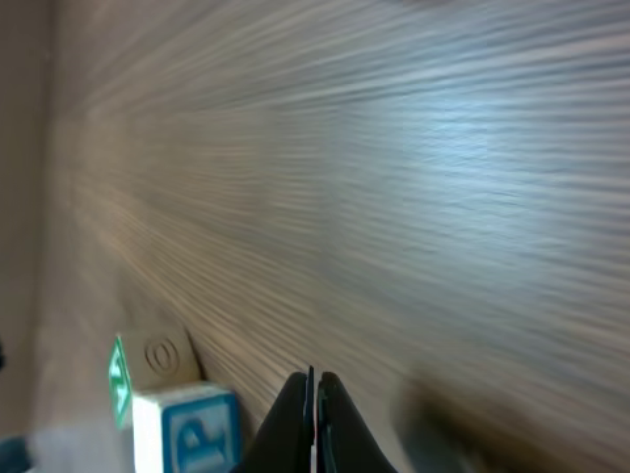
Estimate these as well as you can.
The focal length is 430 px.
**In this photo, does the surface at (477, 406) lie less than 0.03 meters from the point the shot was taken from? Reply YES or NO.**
NO

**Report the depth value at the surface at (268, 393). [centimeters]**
Maybe 14 centimeters.

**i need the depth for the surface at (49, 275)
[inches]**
Approximately 21 inches.

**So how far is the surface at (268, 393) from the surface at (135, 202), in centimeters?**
About 17 centimeters, straight-line.

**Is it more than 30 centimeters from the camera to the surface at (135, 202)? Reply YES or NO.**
NO

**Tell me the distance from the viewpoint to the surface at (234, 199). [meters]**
Approximately 0.16 meters.

